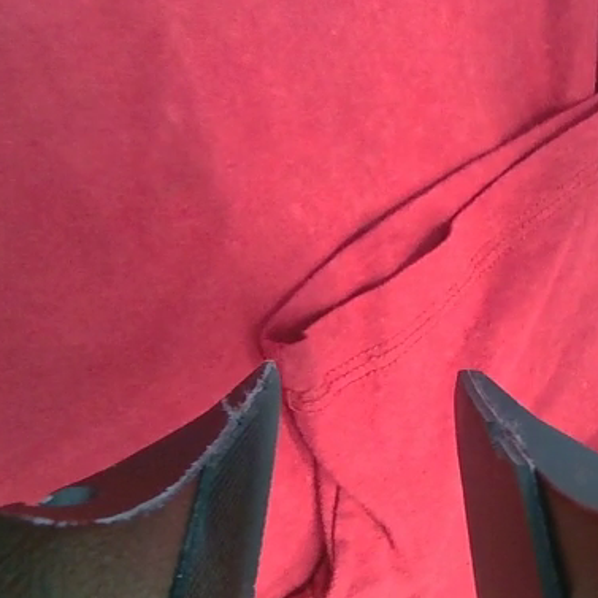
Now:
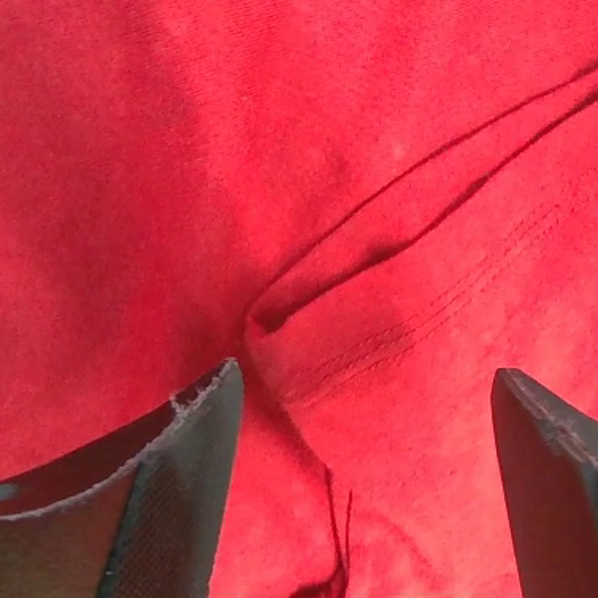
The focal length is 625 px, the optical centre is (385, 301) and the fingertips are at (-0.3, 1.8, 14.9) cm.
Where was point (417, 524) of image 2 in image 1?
[395, 518]
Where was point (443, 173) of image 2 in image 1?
[407, 221]
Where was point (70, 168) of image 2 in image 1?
[89, 233]
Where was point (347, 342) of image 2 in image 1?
[344, 355]
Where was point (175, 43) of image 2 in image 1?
[174, 129]
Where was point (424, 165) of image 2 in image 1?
[391, 215]
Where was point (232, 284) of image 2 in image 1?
[238, 311]
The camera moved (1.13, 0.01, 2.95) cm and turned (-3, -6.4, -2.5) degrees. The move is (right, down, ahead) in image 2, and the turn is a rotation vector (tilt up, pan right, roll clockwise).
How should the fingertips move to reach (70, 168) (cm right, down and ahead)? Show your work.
In image 1: (89, 233)
Lens distortion: small
Corrected for the turn = (89, 233) rotated by (3, 6.4, 2.5) degrees = (172, 192)
Parallax in x = 172 − 70 = 102 px
Pixels from centre = 172 − 385 = -213 px
Depth = (focal length × move right − pixels from centre × move ahead) ÷ parallax = (625 × 1.13 − (-213) × 2.95) ÷ 102 = (706.25 − (-628.35)) ÷ 102 = 1334.6 ÷ 102 = 13.1 cm
Right of the camera = (x − centre x) × depth ÷ focal length = (70 − 385) × 13.1 ÷ 625 = -6.6 cm
Down from the camera = (y − centre y) × depth ÷ focal length = (168 − 301) × 13.1 ÷ 625 = -2.8 cm
From the fingertips = (right, down, depth) − fingertips = (-6.6, -2.8, 13.1) − (-0.3, 1.8, 14.9) = (-6.3, -4.6, -1.8) cm
If I closed now, would that point be between the fingertips? no
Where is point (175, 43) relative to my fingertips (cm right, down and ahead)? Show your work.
In image 1: (174, 129)
Lens distortion: small
Corrected for the turn = (174, 129) rotated by (3, 6.4, 2.5) degrees = (255, 92)
Parallax in x = 255 − 175 = 80 px
Pixels from centre = 255 − 385 = -130 px
Depth = (focal length × move right − pixels from centre × move ahead) ÷ parallax = (625 × 1.13 − (-130) × 2.95) ÷ 80 = (706.25 − (-383.5)) ÷ 80 = 1089.75 ÷ 80 = 13.6 cm
Right of the camera = (x − centre x) × depth ÷ focal length = (175 − 385) × 13.6 ÷ 625 = -4.6 cm
Down from the camera = (y − centre y) × depth ÷ focal length = (43 − 301) × 13.6 ÷ 625 = -5.6 cm
From the fingertips = (right, down, depth) − fingertips = (-4.6, -5.6, 13.6) − (-0.3, 1.8, 14.9) = (-4.3, -7.4, -1.3) cm
If I closed now, would that point be between the fingertips? no
